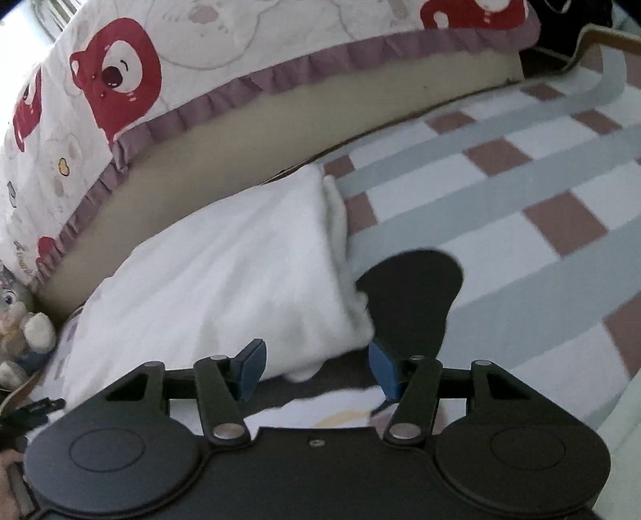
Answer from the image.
Q1. Quick check: how far is the spot at pixel (524, 347) from the spot at pixel (406, 251), in mm?
A1. 138 mm

Q2. Report the depth value at the spot at pixel (388, 301). Measure in mm.
A2. 237 mm

Q3. Is the distance from the camera to the spot at pixel (406, 251) greater than the distance to the spot at pixel (243, 188)?
A3. no

